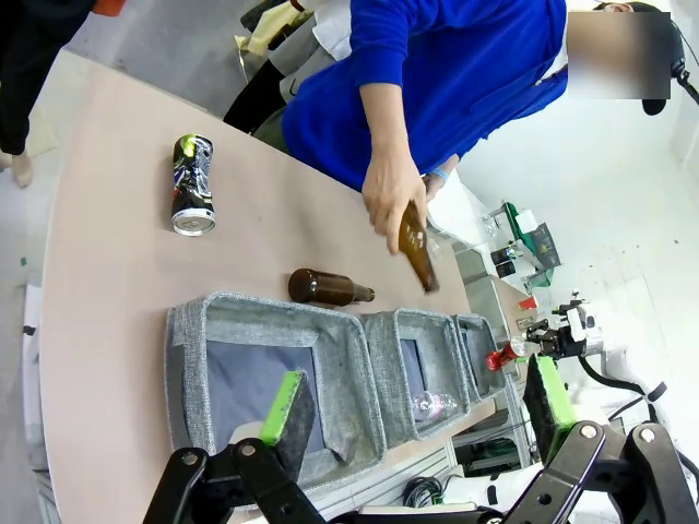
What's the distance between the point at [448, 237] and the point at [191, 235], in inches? 43.4 in
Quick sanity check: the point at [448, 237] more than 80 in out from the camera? no
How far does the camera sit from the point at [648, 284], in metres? 2.792 m
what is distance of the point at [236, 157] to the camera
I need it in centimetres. 62.4 cm
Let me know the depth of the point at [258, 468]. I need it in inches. 3.5 in
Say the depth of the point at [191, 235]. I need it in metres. 0.490 m
